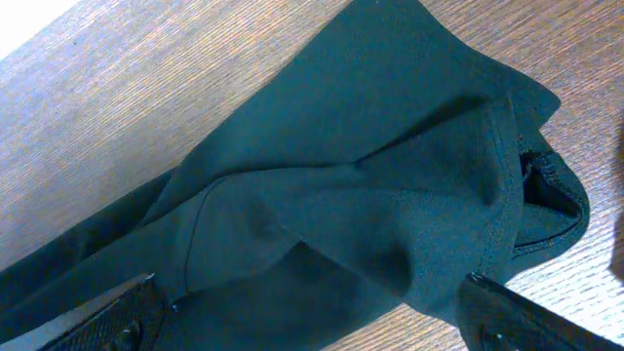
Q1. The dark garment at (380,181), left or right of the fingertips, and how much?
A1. 3.7 cm to the right

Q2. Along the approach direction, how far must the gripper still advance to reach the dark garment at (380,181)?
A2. 7.7 cm

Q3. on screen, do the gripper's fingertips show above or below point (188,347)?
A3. above

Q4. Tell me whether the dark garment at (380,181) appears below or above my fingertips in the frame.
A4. above

